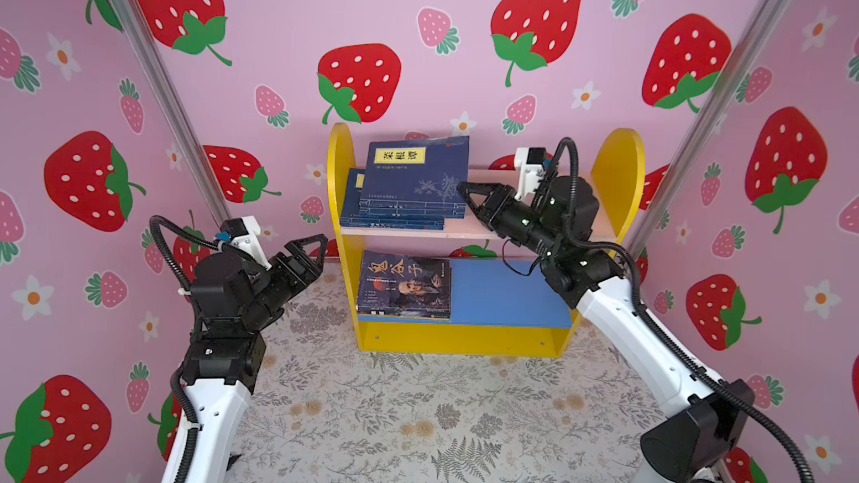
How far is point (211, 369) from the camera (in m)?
0.491
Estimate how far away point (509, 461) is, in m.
0.860
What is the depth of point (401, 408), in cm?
94.2
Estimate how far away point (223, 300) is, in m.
0.488
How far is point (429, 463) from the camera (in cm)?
85.9
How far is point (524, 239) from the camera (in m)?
0.623
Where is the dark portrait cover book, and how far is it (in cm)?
(391, 284), 93.3 cm
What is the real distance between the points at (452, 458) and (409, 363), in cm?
25.2
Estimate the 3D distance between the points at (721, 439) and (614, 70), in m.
1.170
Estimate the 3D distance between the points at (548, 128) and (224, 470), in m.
0.969
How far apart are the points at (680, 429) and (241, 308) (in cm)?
54.5
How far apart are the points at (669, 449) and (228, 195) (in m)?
1.121
